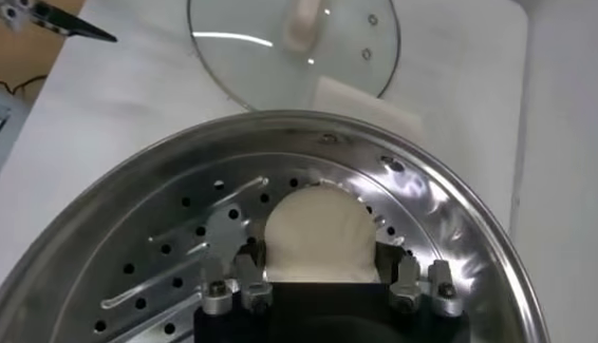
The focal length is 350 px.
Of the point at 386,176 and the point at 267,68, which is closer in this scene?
the point at 386,176

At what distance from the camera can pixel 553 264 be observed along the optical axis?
40.6 centimetres

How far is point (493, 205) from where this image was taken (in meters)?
0.469

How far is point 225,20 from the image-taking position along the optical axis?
0.422m

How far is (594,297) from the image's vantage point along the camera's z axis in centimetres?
35.5

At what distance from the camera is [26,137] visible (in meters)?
0.357

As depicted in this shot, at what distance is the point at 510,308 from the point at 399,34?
15.17 inches

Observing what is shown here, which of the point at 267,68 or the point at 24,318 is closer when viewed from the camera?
the point at 24,318

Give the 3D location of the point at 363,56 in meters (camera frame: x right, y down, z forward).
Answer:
(0.086, -0.153, 0.457)

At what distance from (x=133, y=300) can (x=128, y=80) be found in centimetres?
26.8

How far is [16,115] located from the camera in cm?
87.5

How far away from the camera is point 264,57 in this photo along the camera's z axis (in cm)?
42.5

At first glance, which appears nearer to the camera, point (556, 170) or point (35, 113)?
point (35, 113)

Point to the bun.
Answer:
(318, 235)

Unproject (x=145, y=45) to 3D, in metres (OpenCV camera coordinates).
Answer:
(-0.178, -0.146, 0.400)

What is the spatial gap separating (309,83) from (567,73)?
355 mm

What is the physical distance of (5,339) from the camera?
6.63 inches

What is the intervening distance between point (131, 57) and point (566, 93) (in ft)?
1.817

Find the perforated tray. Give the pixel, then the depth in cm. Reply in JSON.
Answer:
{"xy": [164, 263], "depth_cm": 24.6}
